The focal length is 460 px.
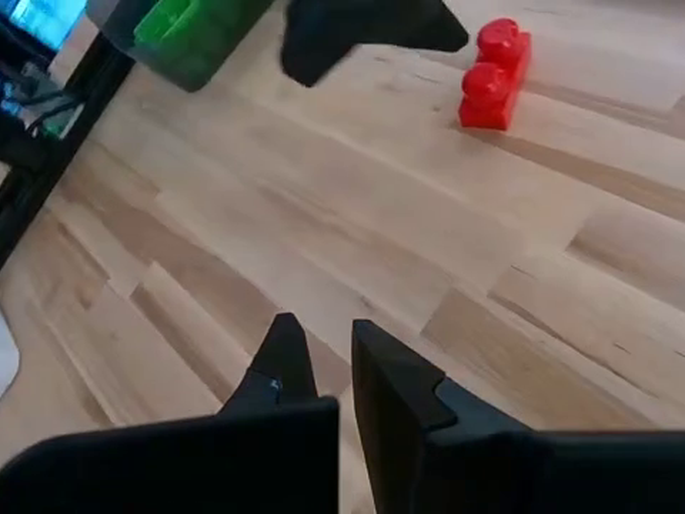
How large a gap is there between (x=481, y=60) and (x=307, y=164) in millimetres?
151

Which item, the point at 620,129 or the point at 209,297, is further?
the point at 209,297

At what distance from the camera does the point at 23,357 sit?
1.553 ft

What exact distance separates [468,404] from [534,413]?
0.23 metres

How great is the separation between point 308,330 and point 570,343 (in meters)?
0.17

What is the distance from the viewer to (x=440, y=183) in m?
0.33

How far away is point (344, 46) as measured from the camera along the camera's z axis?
183 millimetres

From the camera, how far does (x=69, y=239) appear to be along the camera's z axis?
497 millimetres

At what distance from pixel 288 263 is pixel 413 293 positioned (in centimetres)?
10.4

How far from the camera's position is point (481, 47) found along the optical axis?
30.6cm

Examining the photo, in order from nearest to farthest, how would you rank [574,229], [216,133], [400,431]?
[400,431]
[574,229]
[216,133]

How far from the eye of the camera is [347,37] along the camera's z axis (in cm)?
17.9

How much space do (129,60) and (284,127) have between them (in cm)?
27.3

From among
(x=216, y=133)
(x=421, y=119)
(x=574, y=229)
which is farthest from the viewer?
(x=216, y=133)

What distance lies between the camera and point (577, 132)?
0.30m

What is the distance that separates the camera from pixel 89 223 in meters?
0.49

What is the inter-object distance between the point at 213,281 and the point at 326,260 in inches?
4.22

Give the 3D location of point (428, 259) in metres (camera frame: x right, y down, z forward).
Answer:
(0.058, 0.001, 0.319)

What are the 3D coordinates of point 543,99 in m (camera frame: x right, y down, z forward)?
(0.133, -0.105, 0.317)

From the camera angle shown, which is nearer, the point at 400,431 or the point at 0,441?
the point at 400,431

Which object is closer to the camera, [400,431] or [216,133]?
[400,431]

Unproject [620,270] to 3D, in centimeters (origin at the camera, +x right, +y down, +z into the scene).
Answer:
(15.5, 0.8, 27.0)

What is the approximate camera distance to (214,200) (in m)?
0.42
